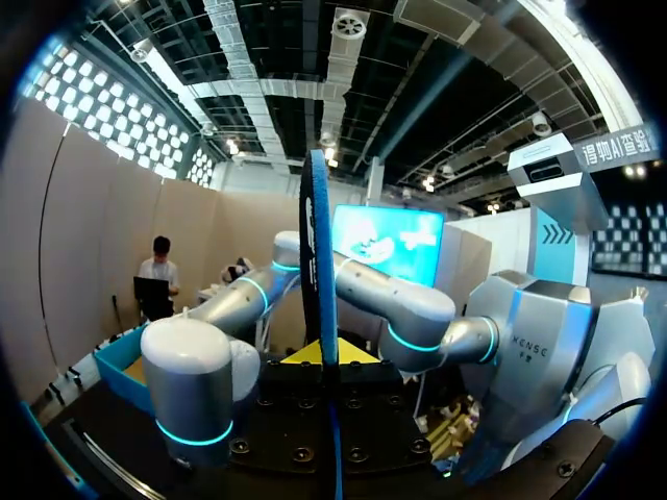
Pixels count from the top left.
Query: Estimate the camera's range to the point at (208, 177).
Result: 645.9 centimeters.
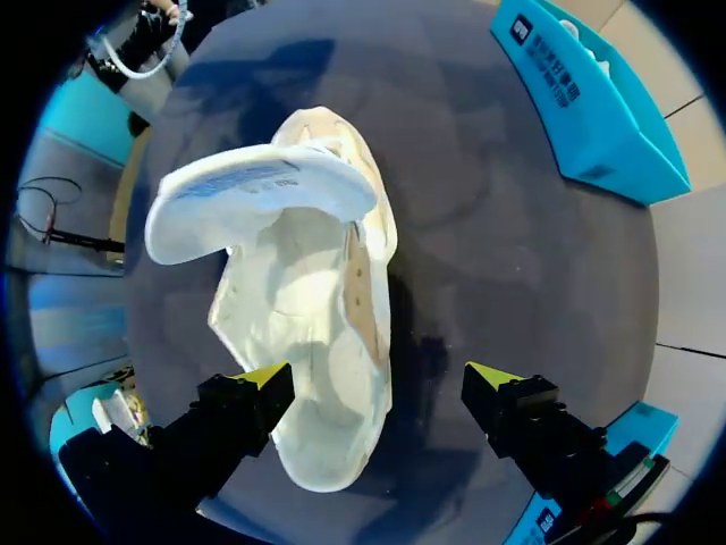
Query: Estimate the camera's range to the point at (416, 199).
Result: 21.7 centimeters.
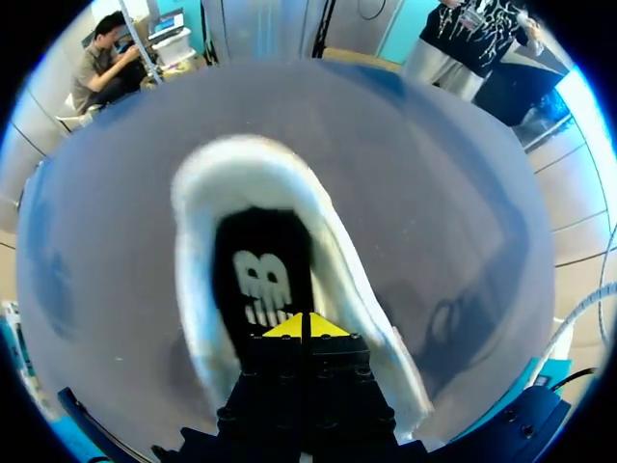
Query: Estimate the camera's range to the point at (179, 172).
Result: 17.0 centimeters.
